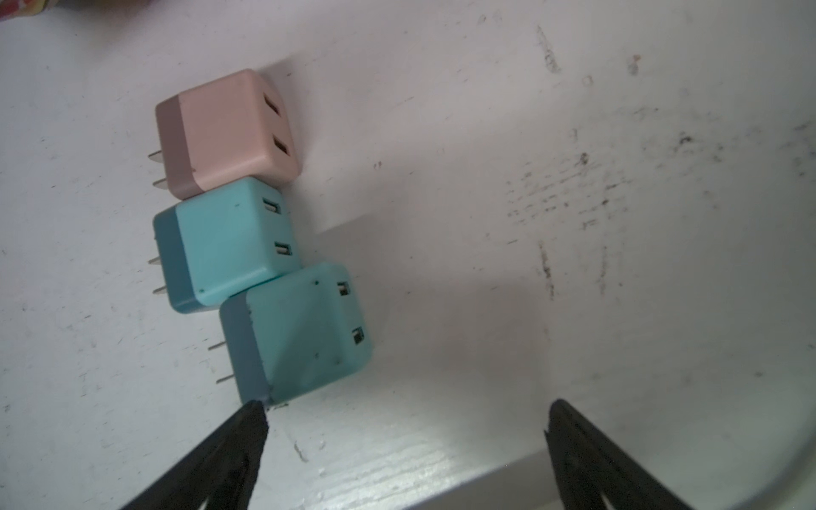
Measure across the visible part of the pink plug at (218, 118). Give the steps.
Physical size ≈ 3.9 cm
Edge pixels: (209, 82), (235, 180)
Size in the image = √((235 - 209)² + (180 - 82)²) = 101 px
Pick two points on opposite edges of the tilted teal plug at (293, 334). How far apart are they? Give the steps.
Physical size ≈ 3.9 cm
Edge pixels: (273, 280), (314, 389)
Size in the image = √((314 - 273)² + (389 - 280)²) = 116 px
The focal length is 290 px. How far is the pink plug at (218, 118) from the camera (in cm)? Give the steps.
Depth = focal length · physical size / size in the image = 290 · 3.9 / 101 = 11.2 cm
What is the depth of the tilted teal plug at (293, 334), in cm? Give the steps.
Depth = focal length · physical size / size in the image = 290 · 3.9 / 116 = 9.8 cm
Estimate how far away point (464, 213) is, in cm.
12.1
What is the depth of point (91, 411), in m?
0.143
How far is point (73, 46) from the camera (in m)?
0.162
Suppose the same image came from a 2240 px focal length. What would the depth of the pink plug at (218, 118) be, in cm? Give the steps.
Depth = focal length · physical size / size in the image = 2240 · 3.9 / 101 = 86.5 cm
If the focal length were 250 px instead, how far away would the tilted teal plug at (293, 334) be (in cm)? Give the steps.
Depth = focal length · physical size / size in the image = 250 · 3.9 / 116 = 8.4 cm
